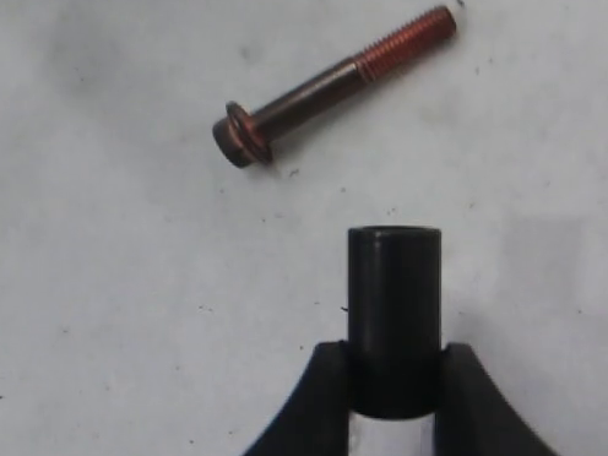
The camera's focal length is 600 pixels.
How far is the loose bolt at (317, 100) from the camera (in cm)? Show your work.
Actual span ≈ 7.3 cm
Endpoints: (219, 146), (453, 37)
Apparent span = √((453 - 219)² + (146 - 37)²) = 258 px
Depth = focal length · actual span / apparent span = 600 · 7.3 / 258 = 17.0 cm
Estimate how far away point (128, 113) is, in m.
0.195
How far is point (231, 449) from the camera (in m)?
0.173
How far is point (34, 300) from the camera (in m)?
0.195
